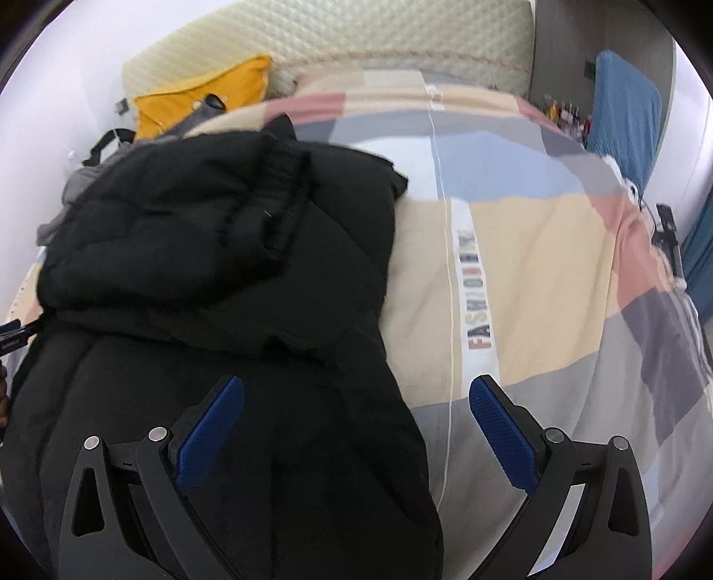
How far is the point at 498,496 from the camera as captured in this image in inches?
4.49

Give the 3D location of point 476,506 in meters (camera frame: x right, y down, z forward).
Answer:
(0.073, 0.124, 0.115)

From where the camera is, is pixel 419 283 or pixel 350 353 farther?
pixel 419 283

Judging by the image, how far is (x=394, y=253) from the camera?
0.260 m

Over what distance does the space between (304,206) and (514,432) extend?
16.9 cm

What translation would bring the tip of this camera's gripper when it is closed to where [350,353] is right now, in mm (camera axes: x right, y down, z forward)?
(-2, -6, 16)

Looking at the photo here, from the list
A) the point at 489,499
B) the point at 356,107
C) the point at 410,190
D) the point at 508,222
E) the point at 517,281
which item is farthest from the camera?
the point at 356,107

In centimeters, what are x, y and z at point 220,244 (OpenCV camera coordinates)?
(-7.3, -2.9, 13.6)

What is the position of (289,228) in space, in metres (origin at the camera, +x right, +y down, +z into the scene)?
(-0.039, -0.043, 0.163)

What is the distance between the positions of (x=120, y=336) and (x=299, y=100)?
603 millimetres

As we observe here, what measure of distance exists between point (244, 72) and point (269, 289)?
3.062 feet

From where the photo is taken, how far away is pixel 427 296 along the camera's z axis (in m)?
0.225

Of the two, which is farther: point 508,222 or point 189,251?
point 508,222

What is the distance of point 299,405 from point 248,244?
9.4cm

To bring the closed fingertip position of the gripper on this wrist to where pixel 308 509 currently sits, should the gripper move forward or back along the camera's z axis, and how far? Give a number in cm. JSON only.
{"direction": "back", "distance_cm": 1.9}

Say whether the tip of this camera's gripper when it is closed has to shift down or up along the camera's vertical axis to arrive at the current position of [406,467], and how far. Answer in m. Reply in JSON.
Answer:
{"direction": "down", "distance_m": 0.052}

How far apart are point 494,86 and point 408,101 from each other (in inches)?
21.95

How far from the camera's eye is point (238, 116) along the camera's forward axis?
50.5 centimetres

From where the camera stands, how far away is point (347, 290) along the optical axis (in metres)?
0.158

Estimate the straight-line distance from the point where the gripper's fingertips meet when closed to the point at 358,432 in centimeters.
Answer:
3.8

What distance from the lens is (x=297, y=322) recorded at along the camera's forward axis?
0.139 metres

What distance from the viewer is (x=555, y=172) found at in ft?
1.062

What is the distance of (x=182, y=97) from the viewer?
664 mm

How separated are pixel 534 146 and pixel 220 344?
0.571 metres

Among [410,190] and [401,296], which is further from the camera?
[410,190]

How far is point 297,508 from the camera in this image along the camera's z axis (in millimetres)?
110

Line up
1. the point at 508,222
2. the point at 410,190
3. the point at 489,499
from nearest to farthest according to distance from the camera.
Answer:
the point at 489,499
the point at 508,222
the point at 410,190
